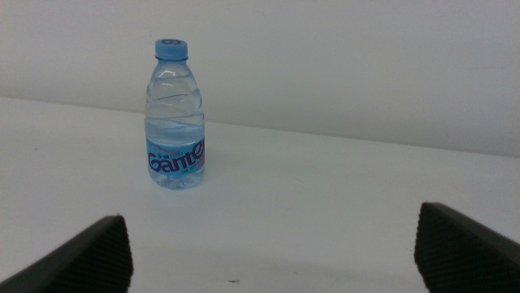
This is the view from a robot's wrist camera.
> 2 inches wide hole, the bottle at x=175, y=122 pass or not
No
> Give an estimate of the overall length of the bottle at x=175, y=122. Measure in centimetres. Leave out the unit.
16.3
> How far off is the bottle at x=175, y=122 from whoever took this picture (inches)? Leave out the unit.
15.2
